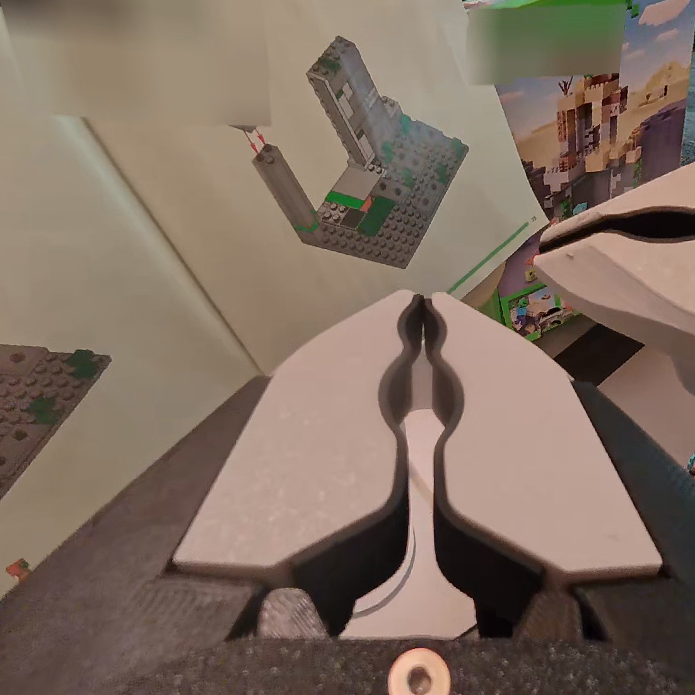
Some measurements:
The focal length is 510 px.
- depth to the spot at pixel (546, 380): 9.0 centimetres
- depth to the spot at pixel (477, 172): 26.4 centimetres
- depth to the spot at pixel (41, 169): 18.6 centimetres
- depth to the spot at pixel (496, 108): 27.1 centimetres
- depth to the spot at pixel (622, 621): 5.5 centimetres
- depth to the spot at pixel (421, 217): 24.5 centimetres
